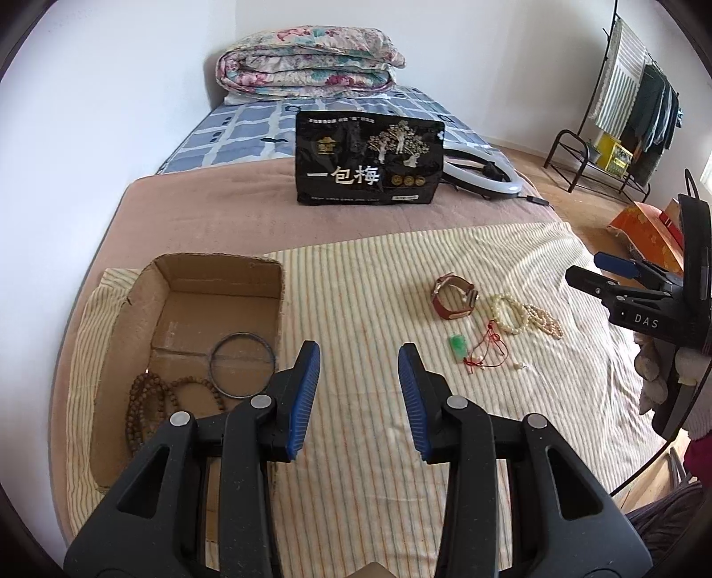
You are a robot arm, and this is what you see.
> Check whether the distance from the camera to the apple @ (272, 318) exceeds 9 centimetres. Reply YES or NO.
Not in view.
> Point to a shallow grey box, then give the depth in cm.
Not in this picture.
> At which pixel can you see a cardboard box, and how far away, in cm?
(134, 311), 21.9 centimetres
